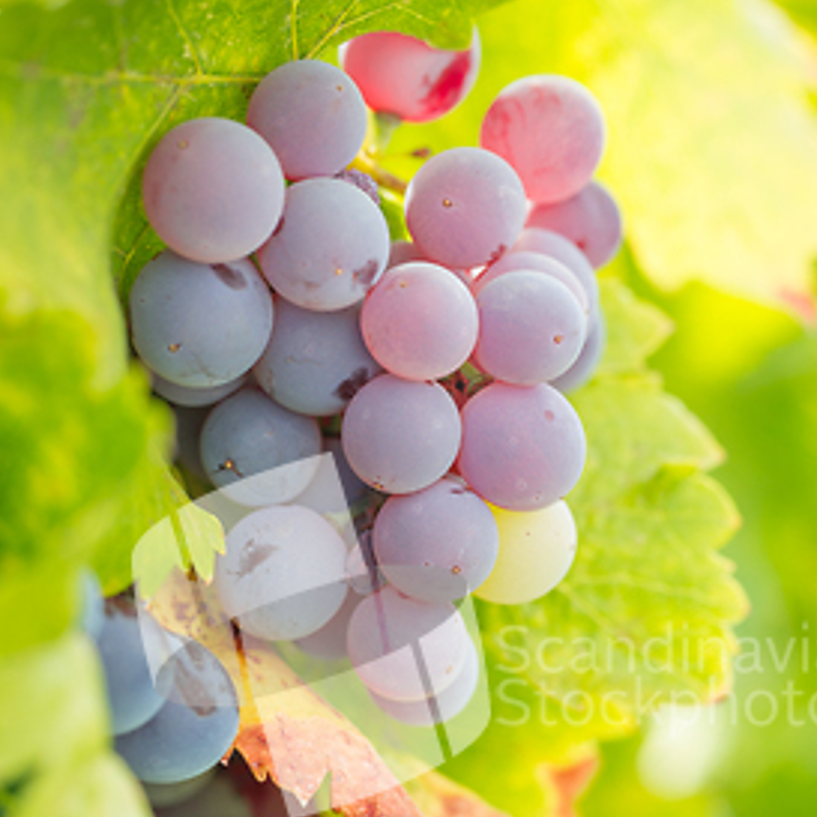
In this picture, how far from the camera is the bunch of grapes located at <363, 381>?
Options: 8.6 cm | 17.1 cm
17.1 cm
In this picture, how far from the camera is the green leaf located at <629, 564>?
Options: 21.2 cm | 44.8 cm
21.2 cm
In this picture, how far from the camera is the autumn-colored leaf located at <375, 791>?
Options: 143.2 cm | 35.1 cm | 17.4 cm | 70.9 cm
17.4 cm
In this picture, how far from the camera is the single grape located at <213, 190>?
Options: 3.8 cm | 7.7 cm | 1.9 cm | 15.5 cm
15.5 cm
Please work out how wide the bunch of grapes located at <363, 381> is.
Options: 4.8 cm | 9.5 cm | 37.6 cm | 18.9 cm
4.8 cm
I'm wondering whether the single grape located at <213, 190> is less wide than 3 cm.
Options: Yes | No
Yes
